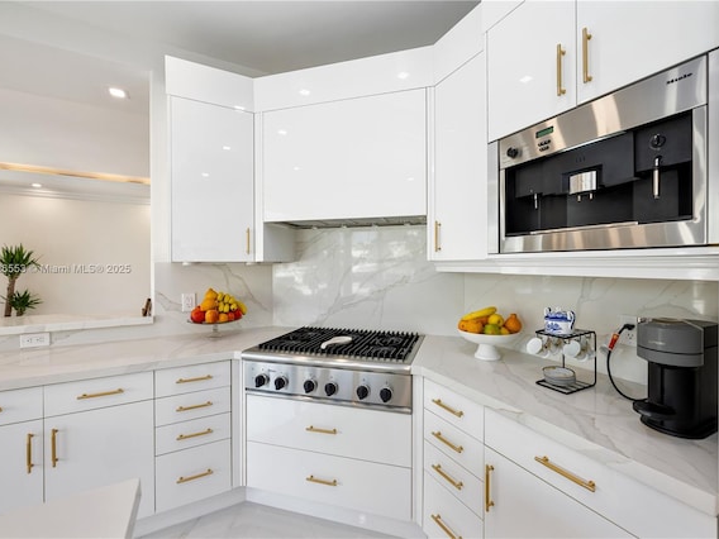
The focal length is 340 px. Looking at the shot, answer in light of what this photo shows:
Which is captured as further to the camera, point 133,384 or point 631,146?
point 133,384

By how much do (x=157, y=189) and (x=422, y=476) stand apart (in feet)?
7.38

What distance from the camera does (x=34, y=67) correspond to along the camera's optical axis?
7.40 feet

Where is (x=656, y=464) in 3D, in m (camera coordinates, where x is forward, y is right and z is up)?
(0.73, 0.66, -0.43)

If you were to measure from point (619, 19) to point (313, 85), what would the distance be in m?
1.50

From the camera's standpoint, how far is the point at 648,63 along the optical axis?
0.85 meters

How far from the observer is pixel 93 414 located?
1.58 m

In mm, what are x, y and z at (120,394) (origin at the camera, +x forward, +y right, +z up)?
(1625, -1096, -574)

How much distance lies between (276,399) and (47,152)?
295cm

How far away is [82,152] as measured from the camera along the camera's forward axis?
3081 mm

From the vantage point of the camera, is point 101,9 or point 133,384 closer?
point 133,384

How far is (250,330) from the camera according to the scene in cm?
246

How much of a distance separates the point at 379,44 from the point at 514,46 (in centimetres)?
125

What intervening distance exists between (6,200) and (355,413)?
381 cm

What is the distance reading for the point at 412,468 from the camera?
1566 mm

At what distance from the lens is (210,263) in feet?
7.90

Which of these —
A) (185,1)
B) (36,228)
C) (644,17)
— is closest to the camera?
(644,17)

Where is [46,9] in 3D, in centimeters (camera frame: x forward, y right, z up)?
(198, -174, 145)

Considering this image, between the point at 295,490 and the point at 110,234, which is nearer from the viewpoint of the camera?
the point at 295,490

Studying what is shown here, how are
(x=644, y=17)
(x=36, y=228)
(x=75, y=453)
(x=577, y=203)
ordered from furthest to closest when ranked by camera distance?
(x=36, y=228) > (x=75, y=453) > (x=577, y=203) > (x=644, y=17)

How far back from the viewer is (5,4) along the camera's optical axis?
192cm

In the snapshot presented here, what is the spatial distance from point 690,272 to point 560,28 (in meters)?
0.84

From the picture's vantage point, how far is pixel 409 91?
5.87 feet
